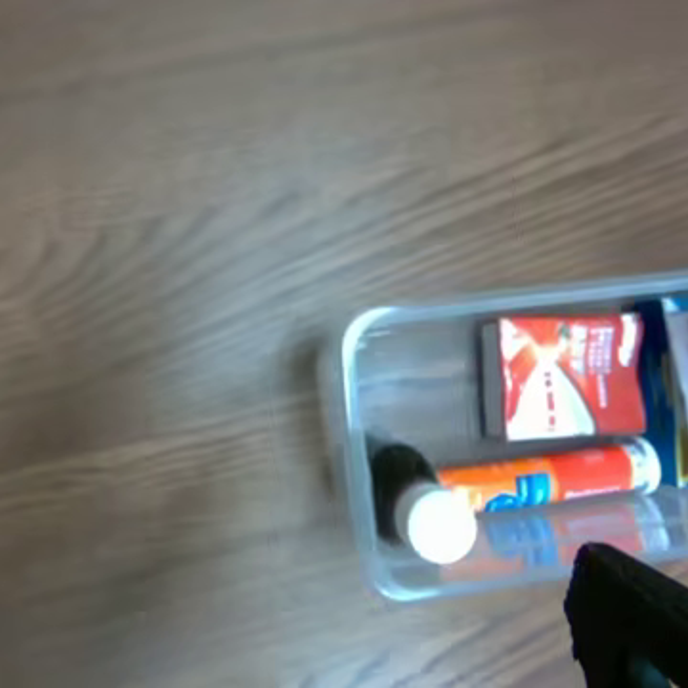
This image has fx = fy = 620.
Operator: Right or left: which way to slide the gripper toward the container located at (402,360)?
a) right b) left
Robot: a
